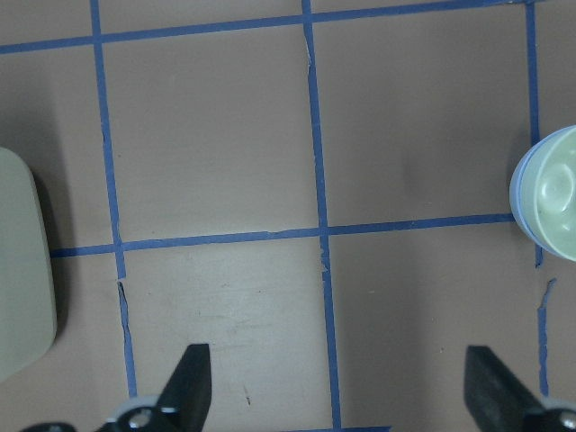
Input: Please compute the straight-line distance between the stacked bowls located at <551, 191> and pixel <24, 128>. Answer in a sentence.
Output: Measured in 3D, the distance from the stacked bowls located at <551, 191> to pixel <24, 128> is 59.1 cm.
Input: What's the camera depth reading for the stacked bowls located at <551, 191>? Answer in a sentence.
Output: The camera is separated from the stacked bowls located at <551, 191> by 44.1 cm.
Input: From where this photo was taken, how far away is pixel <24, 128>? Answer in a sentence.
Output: The z-distance from the camera to pixel <24, 128> is 48.3 cm.
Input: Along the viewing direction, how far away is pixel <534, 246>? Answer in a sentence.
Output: The z-distance from the camera to pixel <534, 246> is 46.7 cm.
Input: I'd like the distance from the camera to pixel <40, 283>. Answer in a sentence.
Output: Measured from the camera, pixel <40, 283> is 45.8 cm away.
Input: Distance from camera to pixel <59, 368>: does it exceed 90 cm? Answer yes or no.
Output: No.
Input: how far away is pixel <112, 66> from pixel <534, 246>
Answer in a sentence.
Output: From pixel <534, 246> to pixel <112, 66> it is 51.8 cm.
